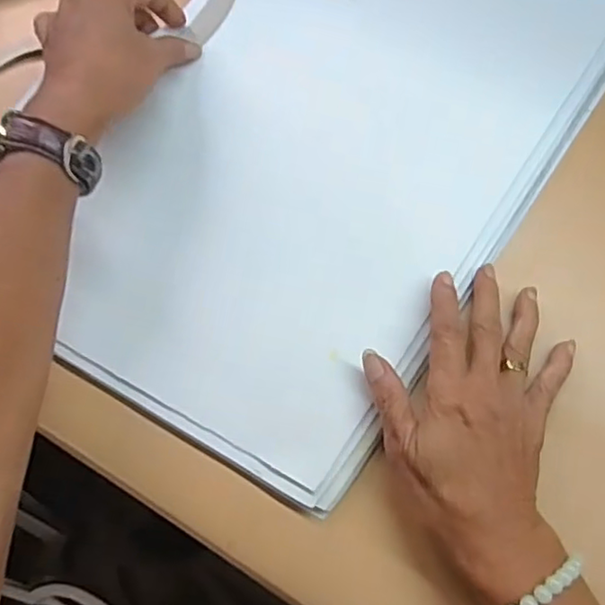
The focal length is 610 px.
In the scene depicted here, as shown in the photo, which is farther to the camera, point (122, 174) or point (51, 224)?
point (122, 174)

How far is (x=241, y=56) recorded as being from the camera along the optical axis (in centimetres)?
42.7

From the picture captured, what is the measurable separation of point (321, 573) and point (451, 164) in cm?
25.7

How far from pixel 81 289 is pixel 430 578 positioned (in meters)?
0.250

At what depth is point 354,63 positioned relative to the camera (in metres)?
0.422

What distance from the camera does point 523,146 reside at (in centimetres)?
37.4

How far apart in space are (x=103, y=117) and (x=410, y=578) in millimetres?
297

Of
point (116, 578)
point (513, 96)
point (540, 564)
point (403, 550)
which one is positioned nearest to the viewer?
point (540, 564)

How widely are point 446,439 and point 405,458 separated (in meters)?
0.023

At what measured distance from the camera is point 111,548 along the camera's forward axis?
0.731 m

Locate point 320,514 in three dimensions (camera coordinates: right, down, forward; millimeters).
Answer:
(12, 112, 326)

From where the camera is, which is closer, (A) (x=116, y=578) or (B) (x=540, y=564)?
(B) (x=540, y=564)

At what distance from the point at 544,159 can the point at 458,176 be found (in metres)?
0.055

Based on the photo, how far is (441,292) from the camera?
33.3 cm

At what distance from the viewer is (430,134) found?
39.8cm

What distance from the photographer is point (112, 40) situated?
35.1cm

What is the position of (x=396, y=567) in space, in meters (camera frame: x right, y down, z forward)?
(0.051, 0.137, 0.314)

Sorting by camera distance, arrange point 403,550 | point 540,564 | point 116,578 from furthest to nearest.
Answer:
point 116,578, point 403,550, point 540,564

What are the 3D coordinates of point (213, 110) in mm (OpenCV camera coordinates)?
(-57, -130, 417)

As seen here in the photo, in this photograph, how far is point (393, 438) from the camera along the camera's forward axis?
0.306m

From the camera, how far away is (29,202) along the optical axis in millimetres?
310

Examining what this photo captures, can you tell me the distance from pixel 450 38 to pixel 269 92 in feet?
0.438

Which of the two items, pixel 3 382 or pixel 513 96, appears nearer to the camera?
pixel 3 382
